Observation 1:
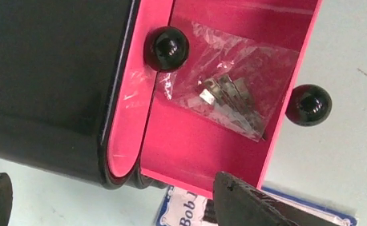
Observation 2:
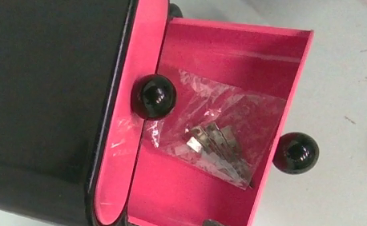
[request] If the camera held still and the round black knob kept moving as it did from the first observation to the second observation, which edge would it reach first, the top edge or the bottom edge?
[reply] the bottom edge
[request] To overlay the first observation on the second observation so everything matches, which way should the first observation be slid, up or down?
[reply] down
